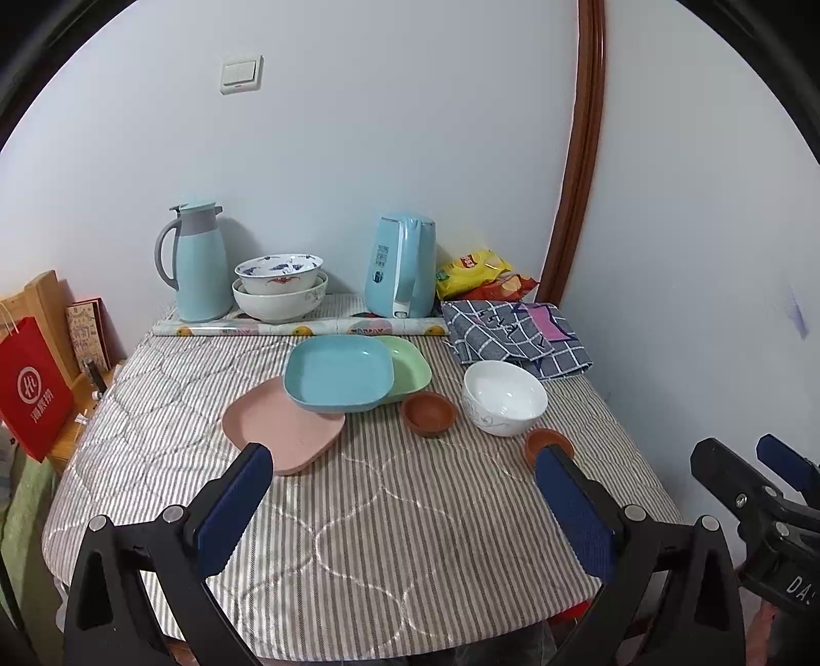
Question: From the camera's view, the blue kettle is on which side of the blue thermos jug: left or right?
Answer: right

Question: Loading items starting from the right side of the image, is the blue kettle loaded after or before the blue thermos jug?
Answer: before

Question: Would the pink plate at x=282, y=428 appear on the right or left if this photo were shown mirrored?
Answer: right

